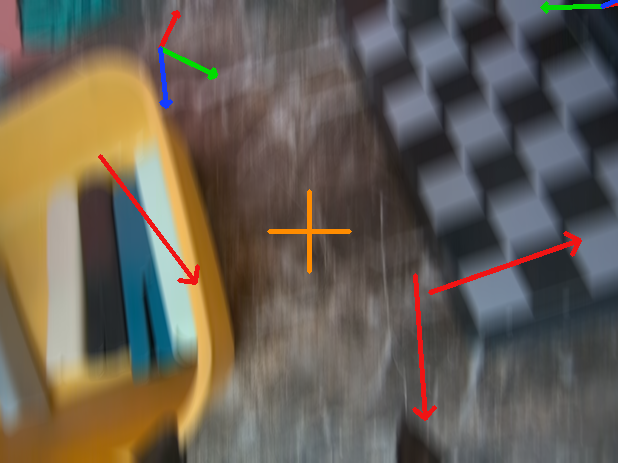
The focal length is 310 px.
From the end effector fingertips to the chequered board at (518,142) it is 19 cm.
